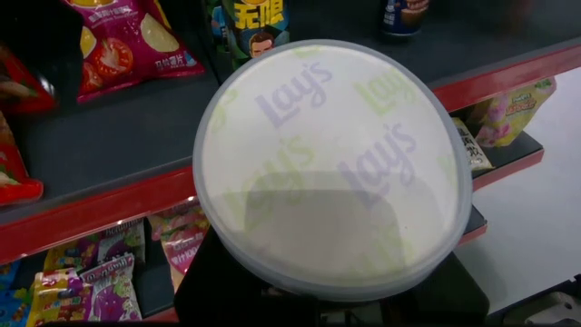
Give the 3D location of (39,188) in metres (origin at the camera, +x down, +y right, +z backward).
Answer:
(0.018, -0.249, -0.295)

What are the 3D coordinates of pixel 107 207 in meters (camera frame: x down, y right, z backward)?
(0.038, -0.185, -0.302)

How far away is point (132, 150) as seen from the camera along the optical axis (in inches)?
13.02

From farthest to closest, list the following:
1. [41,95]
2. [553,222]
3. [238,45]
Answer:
1. [553,222]
2. [41,95]
3. [238,45]

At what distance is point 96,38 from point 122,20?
42mm

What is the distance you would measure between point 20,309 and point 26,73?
1.742ft

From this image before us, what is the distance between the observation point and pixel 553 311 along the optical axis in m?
0.371

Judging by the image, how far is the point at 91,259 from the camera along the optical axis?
26.41 inches

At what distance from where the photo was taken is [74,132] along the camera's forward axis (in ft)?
1.167

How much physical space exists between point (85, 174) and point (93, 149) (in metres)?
0.038

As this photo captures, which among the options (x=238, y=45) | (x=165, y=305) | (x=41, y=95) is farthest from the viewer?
(x=165, y=305)

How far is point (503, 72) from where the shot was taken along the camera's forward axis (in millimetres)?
398

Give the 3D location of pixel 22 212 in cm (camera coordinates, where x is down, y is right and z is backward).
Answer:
(4.0, -25.9, -28.8)

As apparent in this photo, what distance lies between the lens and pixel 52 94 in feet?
1.287

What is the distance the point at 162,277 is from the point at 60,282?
21.6 centimetres

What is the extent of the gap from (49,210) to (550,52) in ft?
2.135

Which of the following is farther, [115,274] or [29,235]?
[115,274]

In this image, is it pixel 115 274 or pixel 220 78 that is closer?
pixel 220 78

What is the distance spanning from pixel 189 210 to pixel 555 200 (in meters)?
1.520

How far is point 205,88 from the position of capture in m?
0.398

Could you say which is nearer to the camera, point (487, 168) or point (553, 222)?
point (487, 168)

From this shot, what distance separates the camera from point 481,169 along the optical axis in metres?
0.805

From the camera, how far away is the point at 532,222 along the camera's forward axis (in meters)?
1.238
